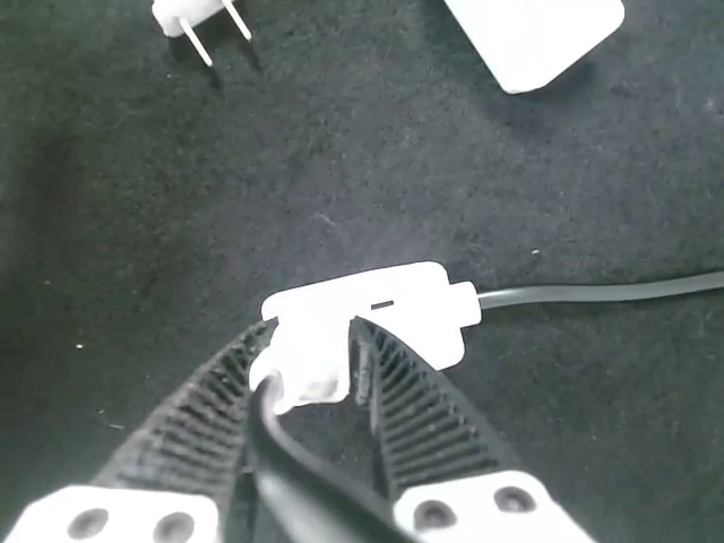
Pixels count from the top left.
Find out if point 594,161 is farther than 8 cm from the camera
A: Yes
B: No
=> A: Yes
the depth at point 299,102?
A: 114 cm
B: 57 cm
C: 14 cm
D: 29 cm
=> C: 14 cm
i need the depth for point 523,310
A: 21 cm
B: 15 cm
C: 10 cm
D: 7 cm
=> B: 15 cm
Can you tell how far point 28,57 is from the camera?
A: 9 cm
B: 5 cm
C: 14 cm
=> C: 14 cm
